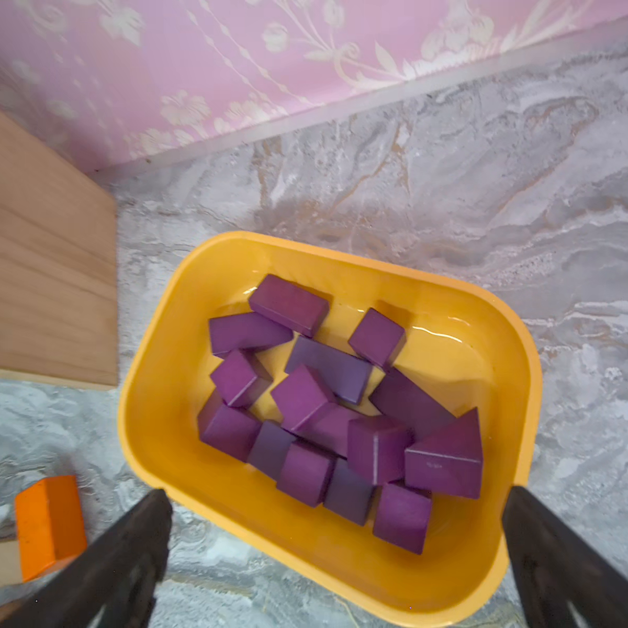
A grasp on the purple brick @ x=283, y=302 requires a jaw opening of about 0.03m.
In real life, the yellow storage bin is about 0.25m long.
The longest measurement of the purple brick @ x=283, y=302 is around 0.06m.
